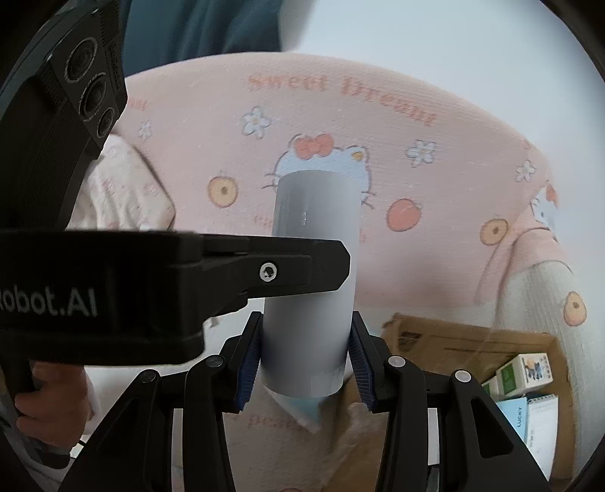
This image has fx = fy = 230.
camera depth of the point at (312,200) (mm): 99
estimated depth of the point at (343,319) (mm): 100
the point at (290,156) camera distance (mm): 397
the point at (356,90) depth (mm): 310
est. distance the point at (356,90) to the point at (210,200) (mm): 345
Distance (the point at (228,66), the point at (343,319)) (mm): 471
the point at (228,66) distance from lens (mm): 323
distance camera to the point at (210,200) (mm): 440
